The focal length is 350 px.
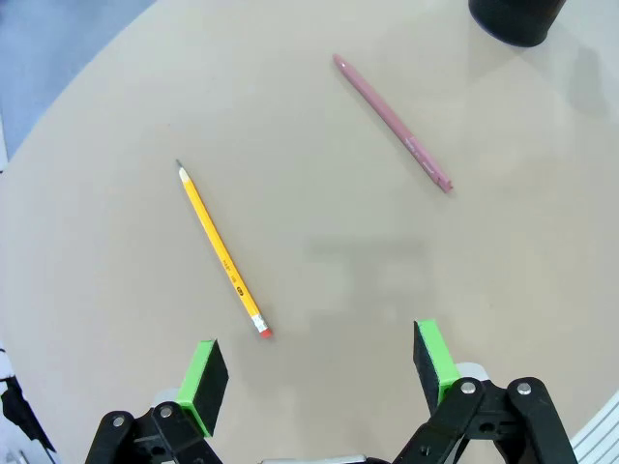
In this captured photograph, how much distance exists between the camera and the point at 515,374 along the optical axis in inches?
8.63

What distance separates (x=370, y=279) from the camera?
245 millimetres

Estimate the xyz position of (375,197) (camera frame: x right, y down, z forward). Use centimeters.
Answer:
(4.6, -2.9, 25.1)

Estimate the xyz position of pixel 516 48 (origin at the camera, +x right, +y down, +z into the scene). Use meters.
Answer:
(0.182, -0.168, 0.242)

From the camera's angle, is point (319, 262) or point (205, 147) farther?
point (205, 147)

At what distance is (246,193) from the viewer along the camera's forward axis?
0.267 meters

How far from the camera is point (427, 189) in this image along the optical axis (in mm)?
245

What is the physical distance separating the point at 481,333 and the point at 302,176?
177 millimetres

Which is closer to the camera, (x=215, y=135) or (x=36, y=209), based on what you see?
(x=215, y=135)

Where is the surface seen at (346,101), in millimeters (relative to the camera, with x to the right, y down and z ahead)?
(28, -108, 262)

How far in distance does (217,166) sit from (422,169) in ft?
0.526

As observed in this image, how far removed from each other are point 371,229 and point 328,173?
0.053 m

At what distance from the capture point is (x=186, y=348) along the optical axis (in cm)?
26.3

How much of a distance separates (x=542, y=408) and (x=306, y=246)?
19.7 centimetres

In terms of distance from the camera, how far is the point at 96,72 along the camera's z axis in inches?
12.40

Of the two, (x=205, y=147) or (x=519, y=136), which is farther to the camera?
(x=205, y=147)

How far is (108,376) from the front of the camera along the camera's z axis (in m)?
0.273

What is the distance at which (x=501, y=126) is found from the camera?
0.785 feet

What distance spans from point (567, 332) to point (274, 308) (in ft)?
0.755

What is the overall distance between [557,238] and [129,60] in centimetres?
43.7

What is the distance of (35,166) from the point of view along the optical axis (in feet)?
1.042
